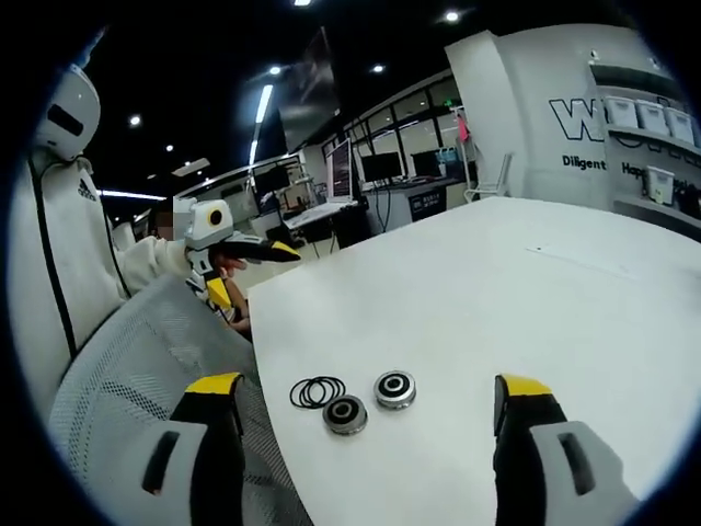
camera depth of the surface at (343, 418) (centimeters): 18
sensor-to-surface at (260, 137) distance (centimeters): 402
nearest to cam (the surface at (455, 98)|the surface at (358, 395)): surface at (358, 395)
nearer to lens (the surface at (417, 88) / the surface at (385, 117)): surface at (417, 88)
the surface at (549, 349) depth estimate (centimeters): 19
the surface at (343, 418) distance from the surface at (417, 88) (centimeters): 428
